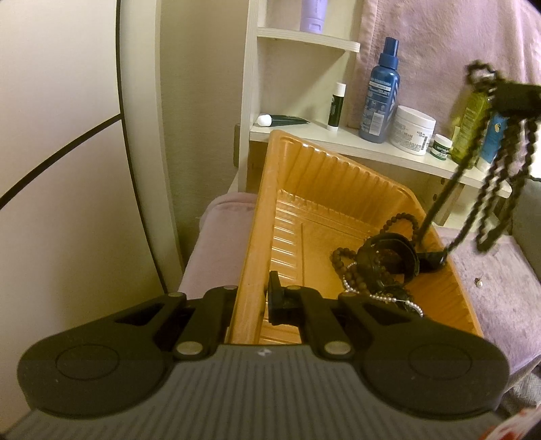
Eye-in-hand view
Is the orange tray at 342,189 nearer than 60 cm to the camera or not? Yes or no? Yes.
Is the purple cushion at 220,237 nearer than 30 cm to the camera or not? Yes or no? Yes.
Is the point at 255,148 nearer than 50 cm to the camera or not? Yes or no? Yes.
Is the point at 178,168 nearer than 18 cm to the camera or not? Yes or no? No.
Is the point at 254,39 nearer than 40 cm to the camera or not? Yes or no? Yes.
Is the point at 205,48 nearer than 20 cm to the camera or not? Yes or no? No.
